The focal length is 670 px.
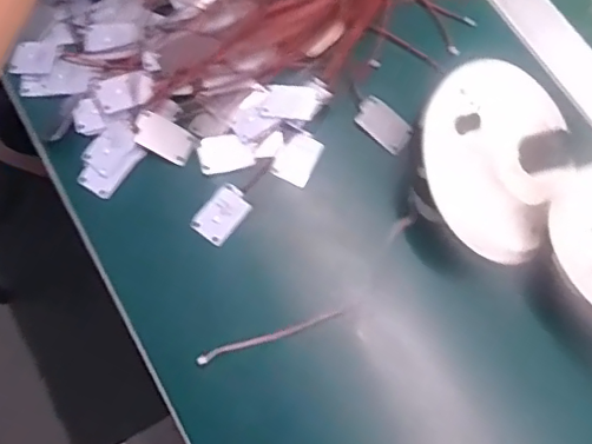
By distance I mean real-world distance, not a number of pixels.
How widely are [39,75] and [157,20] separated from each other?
0.094 metres

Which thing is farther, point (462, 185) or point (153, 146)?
point (153, 146)

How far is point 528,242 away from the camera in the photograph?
41.3 cm

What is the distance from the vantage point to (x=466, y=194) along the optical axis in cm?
40.0

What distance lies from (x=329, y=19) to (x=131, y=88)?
15.1cm

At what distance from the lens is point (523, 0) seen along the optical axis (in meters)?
0.512

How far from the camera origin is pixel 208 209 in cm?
45.2

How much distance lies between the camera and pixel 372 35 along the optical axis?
1.606 feet

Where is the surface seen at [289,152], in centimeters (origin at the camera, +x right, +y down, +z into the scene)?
(-0.5, -4.9, 47.0)

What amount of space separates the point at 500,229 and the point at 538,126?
70mm

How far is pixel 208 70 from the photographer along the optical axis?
471 millimetres

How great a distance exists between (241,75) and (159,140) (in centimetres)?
7.5

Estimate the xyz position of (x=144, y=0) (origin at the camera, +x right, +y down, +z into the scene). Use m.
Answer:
(-0.113, -0.165, 0.495)

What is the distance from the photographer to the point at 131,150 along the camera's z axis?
460 millimetres

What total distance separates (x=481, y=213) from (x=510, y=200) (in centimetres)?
2.0

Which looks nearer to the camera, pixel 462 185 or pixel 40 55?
pixel 462 185

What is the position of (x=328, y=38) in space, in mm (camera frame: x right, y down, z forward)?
(24, -134, 484)

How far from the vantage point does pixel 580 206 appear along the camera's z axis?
1.358 ft

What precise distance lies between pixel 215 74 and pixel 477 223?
0.686ft

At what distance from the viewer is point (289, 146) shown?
0.470m

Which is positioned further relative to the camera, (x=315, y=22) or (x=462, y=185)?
(x=315, y=22)
